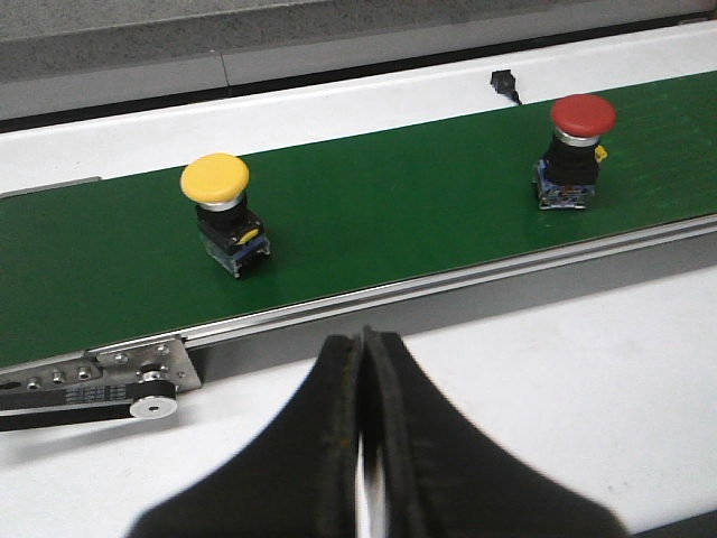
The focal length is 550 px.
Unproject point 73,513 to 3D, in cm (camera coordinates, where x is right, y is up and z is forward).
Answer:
(-17.3, -16.3, 33.5)

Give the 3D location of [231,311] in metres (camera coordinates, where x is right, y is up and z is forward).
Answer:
(-0.080, -0.042, 0.342)

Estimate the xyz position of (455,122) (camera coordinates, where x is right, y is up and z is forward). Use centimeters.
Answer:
(7.8, 9.9, 45.0)

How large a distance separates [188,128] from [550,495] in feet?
1.828

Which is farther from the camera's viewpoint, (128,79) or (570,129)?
(128,79)

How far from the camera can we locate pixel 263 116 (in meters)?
0.574

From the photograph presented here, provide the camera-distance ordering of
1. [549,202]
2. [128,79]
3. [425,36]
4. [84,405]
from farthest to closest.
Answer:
[425,36]
[128,79]
[549,202]
[84,405]

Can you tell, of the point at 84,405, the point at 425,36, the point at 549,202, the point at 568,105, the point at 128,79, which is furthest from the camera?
the point at 425,36

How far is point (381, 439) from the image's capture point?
0.285 feet

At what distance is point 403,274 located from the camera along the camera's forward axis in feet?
1.170

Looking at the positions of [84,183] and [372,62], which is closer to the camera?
[84,183]

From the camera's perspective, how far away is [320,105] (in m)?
0.583

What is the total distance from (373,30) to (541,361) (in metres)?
0.373

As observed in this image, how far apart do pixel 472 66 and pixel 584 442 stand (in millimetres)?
421

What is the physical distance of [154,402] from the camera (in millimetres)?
337

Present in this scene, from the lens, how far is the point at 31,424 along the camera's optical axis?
13.01 inches

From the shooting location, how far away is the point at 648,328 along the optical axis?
1.327 ft

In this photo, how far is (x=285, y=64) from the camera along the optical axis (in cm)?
58.5

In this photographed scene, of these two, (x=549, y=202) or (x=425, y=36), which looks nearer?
(x=549, y=202)

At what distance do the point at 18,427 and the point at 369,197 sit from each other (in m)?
0.263

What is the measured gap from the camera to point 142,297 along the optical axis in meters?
0.351

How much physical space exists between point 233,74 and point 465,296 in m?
0.344
